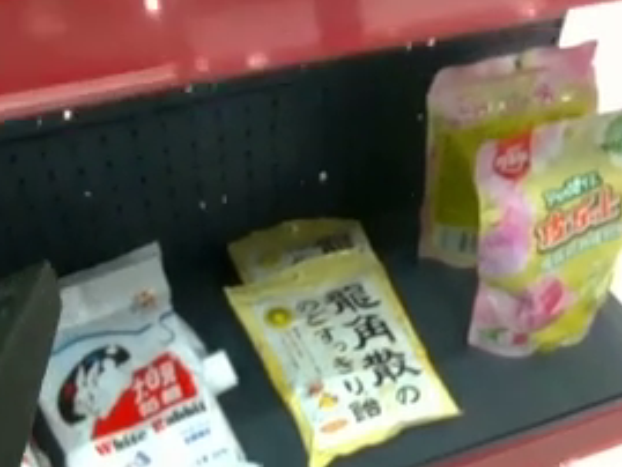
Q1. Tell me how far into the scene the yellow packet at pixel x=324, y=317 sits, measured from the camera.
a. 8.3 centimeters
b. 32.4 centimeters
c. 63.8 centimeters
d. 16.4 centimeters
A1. c. 63.8 centimeters

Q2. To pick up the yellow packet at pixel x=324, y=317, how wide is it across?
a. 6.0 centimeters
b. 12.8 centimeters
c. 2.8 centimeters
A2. b. 12.8 centimeters

